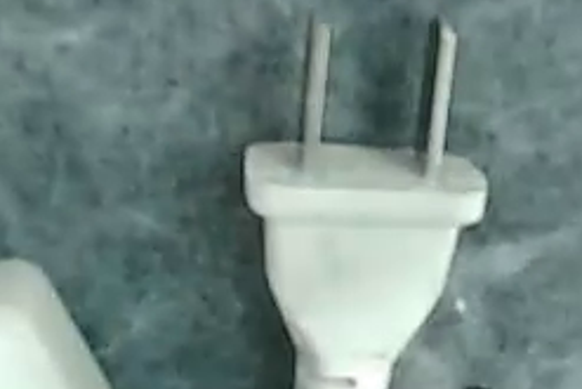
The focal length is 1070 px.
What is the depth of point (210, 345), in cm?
14.1
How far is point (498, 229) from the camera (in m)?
0.145
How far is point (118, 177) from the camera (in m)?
0.132
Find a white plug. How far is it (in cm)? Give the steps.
Location: (364, 220)
Opposite edges: (267, 268), (457, 230)
Span in the image = sqrt((457 - 267)**2 + (268 - 230)**2) = 194 px
Physical span ~ 2.1 cm
Depth = focal length * physical span / span in the image = 1070 * 2.1 / 194 = 11.6 cm
